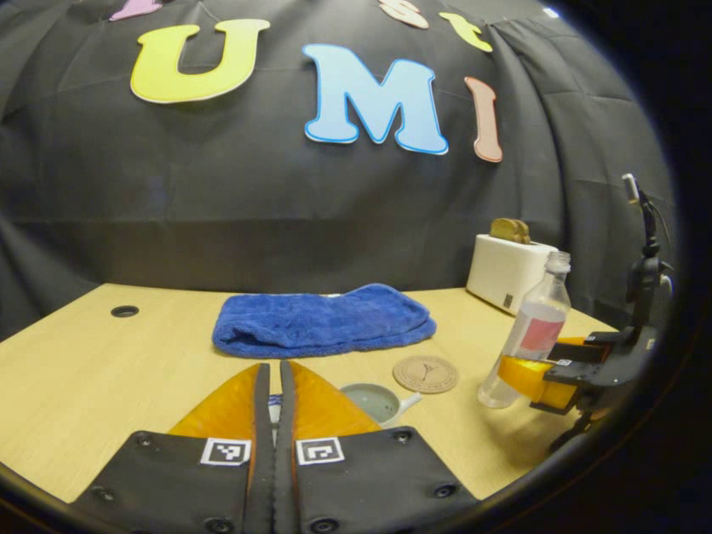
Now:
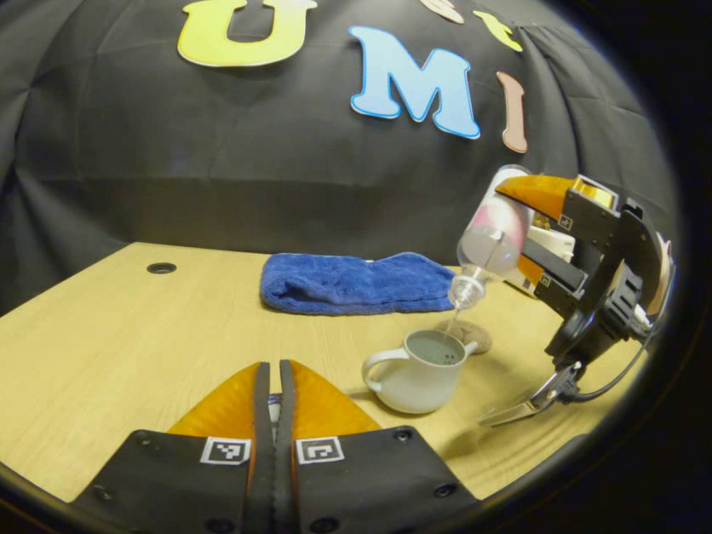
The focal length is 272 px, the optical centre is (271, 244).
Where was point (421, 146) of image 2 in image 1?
[383, 168]
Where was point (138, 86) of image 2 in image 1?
[95, 128]
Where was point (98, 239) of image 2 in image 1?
[70, 280]
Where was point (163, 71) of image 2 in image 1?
[118, 109]
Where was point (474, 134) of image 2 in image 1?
[442, 149]
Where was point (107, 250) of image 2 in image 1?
[79, 291]
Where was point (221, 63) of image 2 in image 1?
[172, 99]
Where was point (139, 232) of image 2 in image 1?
[108, 273]
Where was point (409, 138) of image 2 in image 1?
[370, 161]
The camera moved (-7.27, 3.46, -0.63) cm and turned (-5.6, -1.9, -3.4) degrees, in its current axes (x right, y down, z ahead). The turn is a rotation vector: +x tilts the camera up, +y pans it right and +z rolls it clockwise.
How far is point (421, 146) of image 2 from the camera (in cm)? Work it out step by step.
Same point in image 1: (383, 168)
Lens distortion: too large to triangulate
Estimated depth ≈ 56.7 cm
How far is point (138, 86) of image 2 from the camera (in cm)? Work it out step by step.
Same point in image 1: (95, 128)
Lens distortion: too large to triangulate
Estimated depth ≈ 48.7 cm
